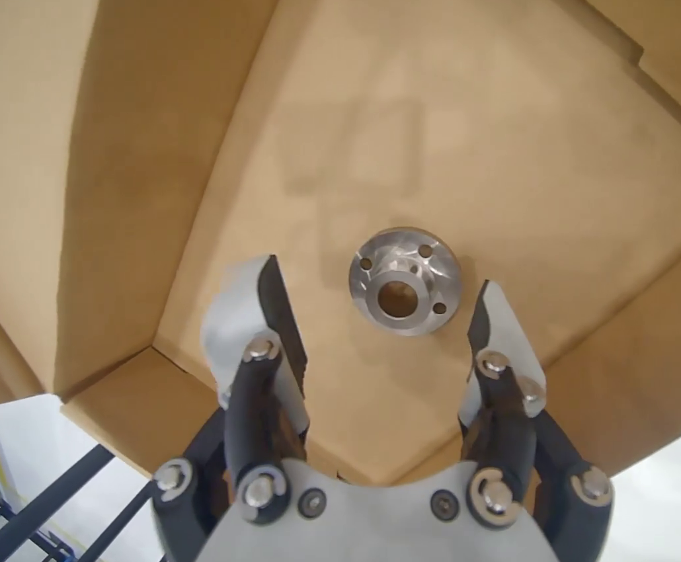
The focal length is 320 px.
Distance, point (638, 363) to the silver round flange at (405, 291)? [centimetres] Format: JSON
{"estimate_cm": 9.7}
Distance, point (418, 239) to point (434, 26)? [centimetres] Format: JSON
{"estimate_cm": 8.1}
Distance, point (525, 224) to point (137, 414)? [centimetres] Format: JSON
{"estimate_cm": 22.9}
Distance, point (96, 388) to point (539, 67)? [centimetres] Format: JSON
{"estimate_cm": 26.6}
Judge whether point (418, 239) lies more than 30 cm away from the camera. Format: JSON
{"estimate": false}
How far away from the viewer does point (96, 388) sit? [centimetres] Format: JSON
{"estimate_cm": 18.4}
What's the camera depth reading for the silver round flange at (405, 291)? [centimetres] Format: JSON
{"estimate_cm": 15.0}
